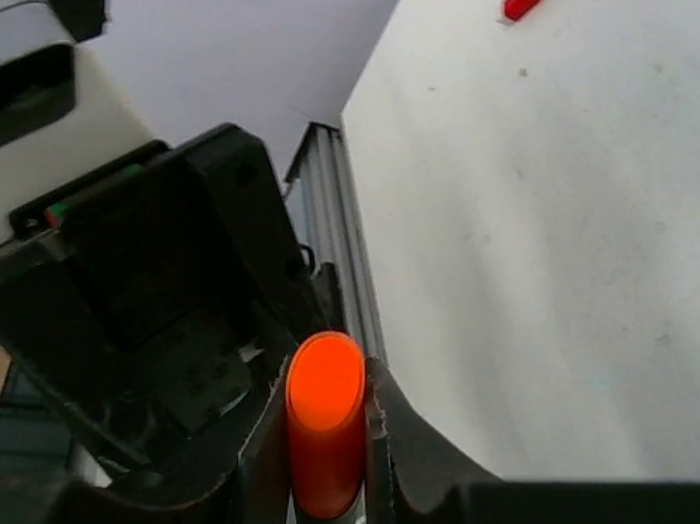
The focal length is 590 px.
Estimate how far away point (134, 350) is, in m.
0.18
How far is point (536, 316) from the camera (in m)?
0.31
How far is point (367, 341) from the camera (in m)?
0.49
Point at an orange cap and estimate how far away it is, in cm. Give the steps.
Position in the image: (328, 366)
Opposite edges: (326, 332), (326, 518)
Span in the image = 518 − 332 = 186 px
True span ≈ 4.0 cm
Depth = focal length × true span ÷ span in the image = 590 × 4.0 ÷ 186 = 12.7 cm
